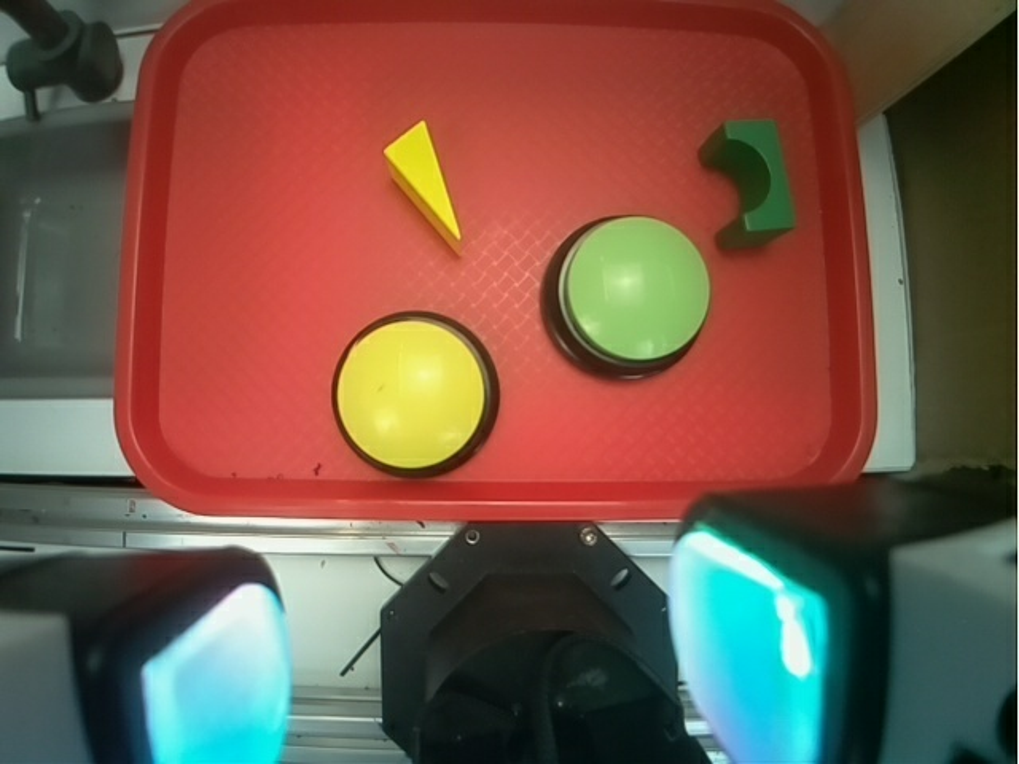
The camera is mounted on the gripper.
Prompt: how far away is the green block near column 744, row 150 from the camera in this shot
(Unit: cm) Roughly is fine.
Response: 26cm

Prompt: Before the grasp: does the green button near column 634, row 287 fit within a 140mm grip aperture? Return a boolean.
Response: true

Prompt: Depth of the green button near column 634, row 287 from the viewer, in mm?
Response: 250mm

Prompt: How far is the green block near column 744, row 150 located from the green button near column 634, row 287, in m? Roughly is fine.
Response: 0.10m

